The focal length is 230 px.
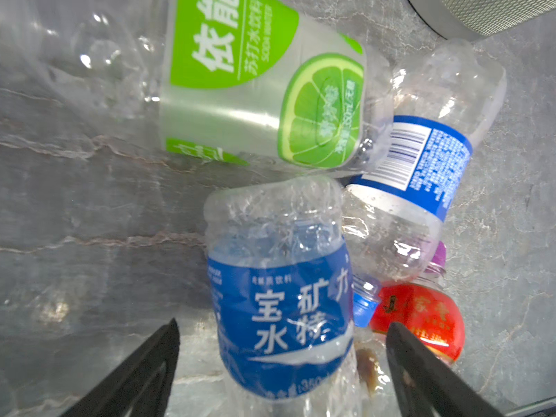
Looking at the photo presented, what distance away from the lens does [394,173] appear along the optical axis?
0.12 metres

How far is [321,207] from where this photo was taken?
0.09 metres

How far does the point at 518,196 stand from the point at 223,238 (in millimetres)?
371

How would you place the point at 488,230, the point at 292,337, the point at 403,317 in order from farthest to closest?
the point at 488,230 > the point at 403,317 > the point at 292,337

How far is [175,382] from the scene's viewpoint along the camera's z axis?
0.414 feet

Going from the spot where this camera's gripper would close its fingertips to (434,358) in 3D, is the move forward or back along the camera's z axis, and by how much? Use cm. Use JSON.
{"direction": "back", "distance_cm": 2.1}

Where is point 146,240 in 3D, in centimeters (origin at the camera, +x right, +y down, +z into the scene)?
(-6.6, 1.5, 11.7)

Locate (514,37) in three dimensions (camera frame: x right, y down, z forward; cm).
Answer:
(26.9, -18.2, 26.5)

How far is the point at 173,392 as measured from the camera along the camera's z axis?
12.6 cm

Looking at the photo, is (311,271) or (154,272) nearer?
(311,271)

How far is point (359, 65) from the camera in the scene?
96 mm

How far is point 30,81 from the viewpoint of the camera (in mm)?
96

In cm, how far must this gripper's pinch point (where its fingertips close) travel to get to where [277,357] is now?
1.1

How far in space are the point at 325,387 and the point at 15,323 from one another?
0.13m

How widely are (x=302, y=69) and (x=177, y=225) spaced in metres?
0.09

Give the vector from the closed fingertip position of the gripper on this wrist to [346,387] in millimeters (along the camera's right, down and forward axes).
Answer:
(31, 23, 8)

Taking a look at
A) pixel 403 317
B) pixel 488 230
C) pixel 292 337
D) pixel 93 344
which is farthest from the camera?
pixel 488 230

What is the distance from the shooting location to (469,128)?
0.12 metres

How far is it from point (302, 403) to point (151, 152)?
123mm

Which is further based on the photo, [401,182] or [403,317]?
[403,317]

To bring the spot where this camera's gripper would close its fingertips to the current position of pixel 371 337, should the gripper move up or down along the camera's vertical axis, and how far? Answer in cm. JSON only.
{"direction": "down", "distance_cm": 4.5}

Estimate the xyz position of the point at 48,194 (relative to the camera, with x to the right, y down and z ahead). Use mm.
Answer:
(-99, -6, 100)

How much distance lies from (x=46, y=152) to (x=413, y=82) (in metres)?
0.18

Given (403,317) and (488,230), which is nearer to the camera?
(403,317)

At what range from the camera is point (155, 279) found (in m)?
0.12

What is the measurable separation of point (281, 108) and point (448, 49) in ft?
0.36

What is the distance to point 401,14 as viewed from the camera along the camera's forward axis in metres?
0.19
